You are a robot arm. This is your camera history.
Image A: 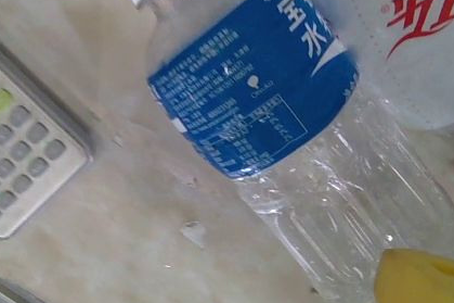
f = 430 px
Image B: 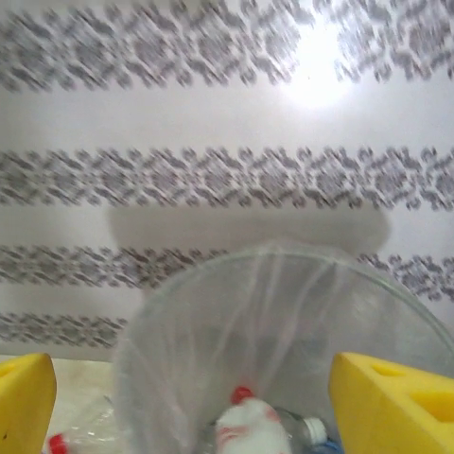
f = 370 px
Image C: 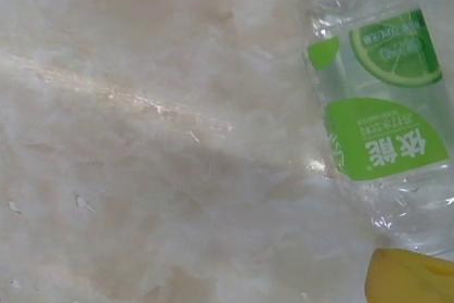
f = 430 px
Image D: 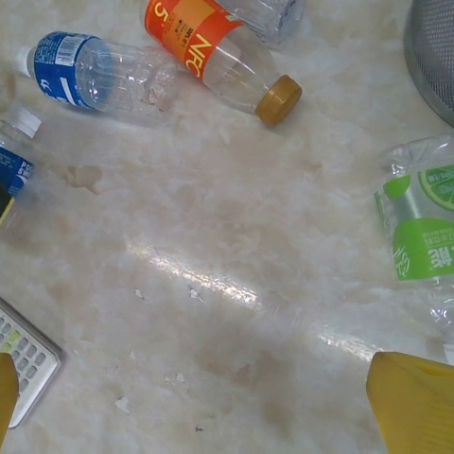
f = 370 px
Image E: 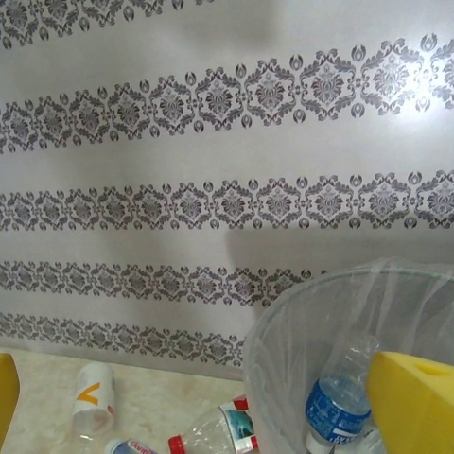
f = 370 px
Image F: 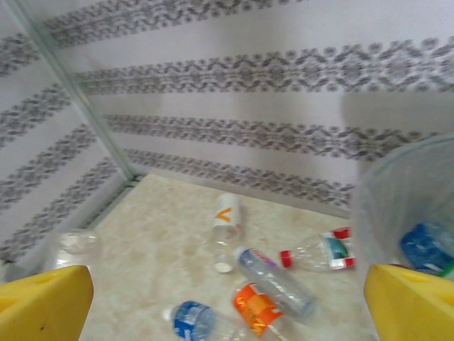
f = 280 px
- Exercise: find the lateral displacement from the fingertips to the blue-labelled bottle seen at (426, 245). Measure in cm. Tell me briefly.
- 26.7 centimeters to the right or so.
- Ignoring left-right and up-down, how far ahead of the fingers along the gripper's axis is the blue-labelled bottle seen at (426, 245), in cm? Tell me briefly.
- About 22.1 centimeters, forward only.
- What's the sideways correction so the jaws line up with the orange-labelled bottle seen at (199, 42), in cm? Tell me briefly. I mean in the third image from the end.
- Probably 0.9 centimeters to the right.
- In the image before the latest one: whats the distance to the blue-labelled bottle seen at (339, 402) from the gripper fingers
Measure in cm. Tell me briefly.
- Roughly 39.8 centimeters.
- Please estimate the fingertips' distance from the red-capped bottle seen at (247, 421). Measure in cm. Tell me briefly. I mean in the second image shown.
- About 37.1 centimeters from the red-capped bottle seen at (247, 421).
